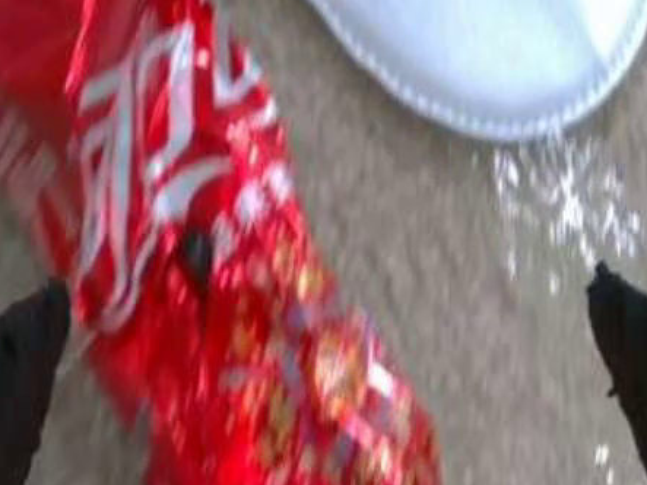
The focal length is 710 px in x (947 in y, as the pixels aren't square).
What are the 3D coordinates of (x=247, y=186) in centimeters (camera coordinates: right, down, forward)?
(-1.4, -0.8, 12.8)

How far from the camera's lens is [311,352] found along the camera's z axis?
0.124m

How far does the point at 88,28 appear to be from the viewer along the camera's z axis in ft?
0.392

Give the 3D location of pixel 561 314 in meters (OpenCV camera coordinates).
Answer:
(0.060, 0.014, 0.183)

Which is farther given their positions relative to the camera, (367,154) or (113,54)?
(367,154)

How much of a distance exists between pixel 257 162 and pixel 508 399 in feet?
0.277

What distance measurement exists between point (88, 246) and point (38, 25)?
0.029m

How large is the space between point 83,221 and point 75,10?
2.7cm

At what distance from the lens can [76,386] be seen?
146mm

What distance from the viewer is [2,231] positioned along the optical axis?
5.72 inches

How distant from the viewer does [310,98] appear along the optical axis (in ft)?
0.549

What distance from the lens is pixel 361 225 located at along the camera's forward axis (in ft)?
0.554

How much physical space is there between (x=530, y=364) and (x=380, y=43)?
70mm

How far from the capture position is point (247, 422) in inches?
4.83

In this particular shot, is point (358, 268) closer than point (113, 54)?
No

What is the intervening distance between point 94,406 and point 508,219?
0.104m

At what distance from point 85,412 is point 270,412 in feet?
0.157

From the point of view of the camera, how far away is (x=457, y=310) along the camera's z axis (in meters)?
0.175

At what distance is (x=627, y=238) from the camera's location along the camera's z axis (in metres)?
0.191

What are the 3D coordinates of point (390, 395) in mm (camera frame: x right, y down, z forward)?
(12, 21, 128)
